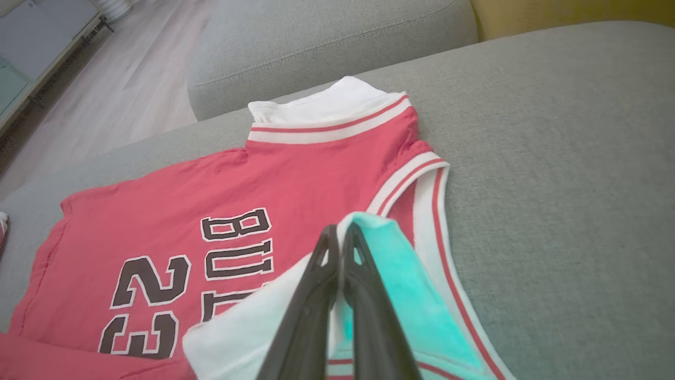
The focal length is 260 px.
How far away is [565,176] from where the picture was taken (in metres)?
0.17

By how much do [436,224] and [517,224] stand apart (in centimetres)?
4.9

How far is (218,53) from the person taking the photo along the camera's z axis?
0.50 meters

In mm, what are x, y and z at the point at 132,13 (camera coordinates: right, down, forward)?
(-2120, -2041, 2550)

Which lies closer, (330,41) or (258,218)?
(258,218)

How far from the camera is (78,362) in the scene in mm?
188

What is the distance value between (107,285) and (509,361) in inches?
12.31

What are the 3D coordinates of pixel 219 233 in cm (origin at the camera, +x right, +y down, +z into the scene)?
(-10.0, 1.8, 21.8)

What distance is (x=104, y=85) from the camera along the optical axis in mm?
1713

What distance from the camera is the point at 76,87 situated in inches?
74.99

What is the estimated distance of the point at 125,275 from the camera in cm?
22.7

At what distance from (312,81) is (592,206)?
437 millimetres

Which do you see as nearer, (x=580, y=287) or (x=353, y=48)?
(x=580, y=287)

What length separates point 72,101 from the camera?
1.77 metres

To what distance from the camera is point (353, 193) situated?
19.7 centimetres

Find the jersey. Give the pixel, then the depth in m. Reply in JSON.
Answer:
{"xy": [211, 196], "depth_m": 0.240}

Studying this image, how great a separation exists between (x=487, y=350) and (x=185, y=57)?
190.2 cm
